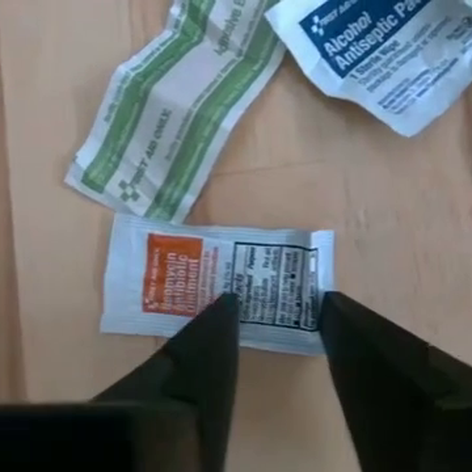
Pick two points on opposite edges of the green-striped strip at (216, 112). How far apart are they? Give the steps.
Actual size: about 6.0 cm
Endpoints: (152, 217), (270, 27)
Apparent size = sqrt((270 - 152)^2 + (217 - 27)^2) = 224 px
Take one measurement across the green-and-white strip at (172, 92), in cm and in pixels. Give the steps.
Actual size: about 3.5 cm
Endpoints: (125, 63), (231, 129)
Apparent size = sqrt((231 - 125)^2 + (129 - 63)^2) = 125 px
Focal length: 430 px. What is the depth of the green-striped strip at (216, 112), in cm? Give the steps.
Depth = focal length * actual size / apparent size = 430 * 6.0 / 224 = 11.5 cm
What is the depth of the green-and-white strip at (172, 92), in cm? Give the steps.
Depth = focal length * actual size / apparent size = 430 * 3.5 / 125 = 12.0 cm
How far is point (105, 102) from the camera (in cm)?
11.6
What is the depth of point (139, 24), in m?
0.119
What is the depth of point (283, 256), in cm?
11.3
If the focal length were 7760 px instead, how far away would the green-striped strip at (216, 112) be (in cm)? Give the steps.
Depth = focal length * actual size / apparent size = 7760 * 6.0 / 224 = 207.9 cm
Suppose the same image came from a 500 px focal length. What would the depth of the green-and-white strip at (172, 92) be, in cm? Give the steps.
Depth = focal length * actual size / apparent size = 500 * 3.5 / 125 = 14.0 cm
